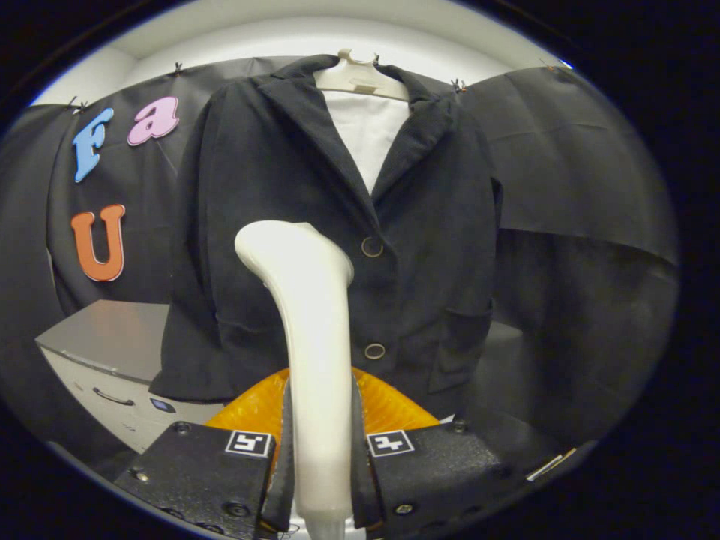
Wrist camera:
Please report the distance between the lens and the spot at pixel x=445, y=409. Measure in cm.

30.4cm from the camera.

i need the depth for the spot at pixel x=206, y=221
Measure in cm.

About 21.9cm from the camera.

Estimate the camera's range to the black jacket at x=289, y=187. Measure in cm.

Roughly 21.6cm.

Tell me how far it is between the white shirt at x=367, y=135 and the black jacket at x=289, y=187. Measure in cm.

11.8cm

Depth of the white shirt at x=367, y=135 from the viewer? Measure in cm.

Looks like 23.7cm.

